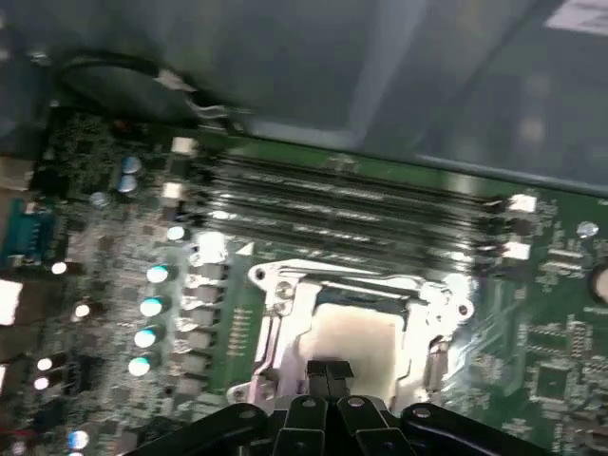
depth to the motherboard located at [560, 352]: 173 mm
straight-line distance the socket located at [355, 328] to the motherboard located at [560, 352]: 98 mm
the surface at [463, 32] z-depth: 85 mm
direct distance the surface at [478, 212]–the surface at [114, 246]: 172 mm
the socket located at [355, 328] z distance from camera: 167 mm
excess range of the surface at [114, 246] relative to the surface at [105, 82]: 36 mm
